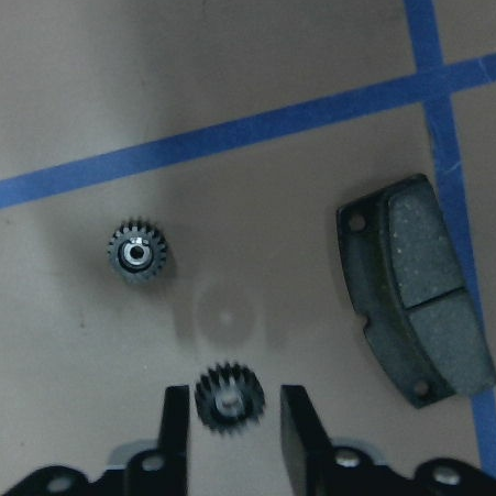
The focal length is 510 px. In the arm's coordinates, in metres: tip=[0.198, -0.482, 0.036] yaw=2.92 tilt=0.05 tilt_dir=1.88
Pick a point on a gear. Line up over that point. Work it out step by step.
Gear: at (230, 399)
Spot straight below the gripper: (234, 416)
Offset right in the image: about -0.003 m
Offset up in the image: about 0.012 m
Image right, in the arm's axes = (cos(yaw), sin(yaw)) = (cos(2.92), sin(2.92)) = (-0.976, 0.220)
Image up, in the arm's axes = (-sin(yaw), cos(yaw)) = (-0.220, -0.976)
Move = offset right * image right + offset up * image up = -0.003 * (-0.976, 0.220) + 0.012 * (-0.220, -0.976) = (0.000, -0.012) m
Goal = tip + move = (0.198, -0.482) + (0.000, -0.012) = (0.198, -0.494) m
Length of the move = sqrt(0.000^2 + (-0.012)^2) = 0.012 m
Lined up before the move (within 0.02 m)? 0.012 < 0.02, so yes
